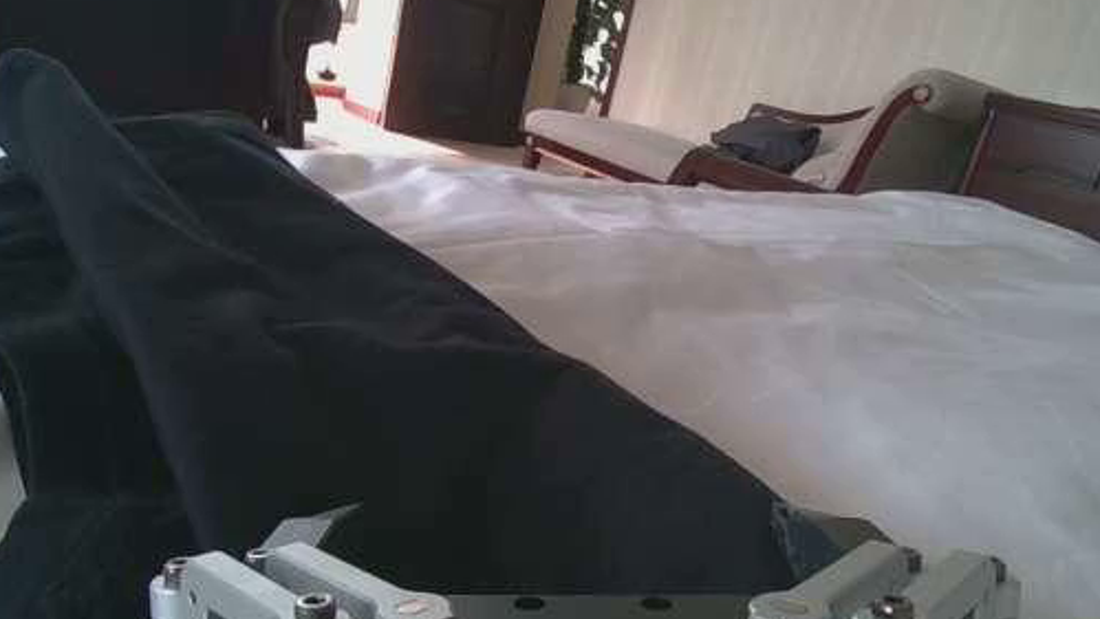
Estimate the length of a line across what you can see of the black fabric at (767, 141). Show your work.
True size ≈ 38.4 cm
Edges: (718, 130), (812, 152)
Size in the image = √((812 − 718)² + (152 − 130)²) = 97 px
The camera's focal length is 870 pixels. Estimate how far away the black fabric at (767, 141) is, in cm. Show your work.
Distance = focal length × true size ÷ size in the image = 870 × 38.4 ÷ 97 = 344.4 cm
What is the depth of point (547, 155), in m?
3.996
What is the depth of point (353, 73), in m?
5.196
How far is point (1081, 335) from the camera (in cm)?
63.5
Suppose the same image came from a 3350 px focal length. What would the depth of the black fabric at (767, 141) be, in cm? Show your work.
Distance = focal length × true size ÷ size in the image = 3350 × 38.4 ÷ 97 = 1326.2 cm
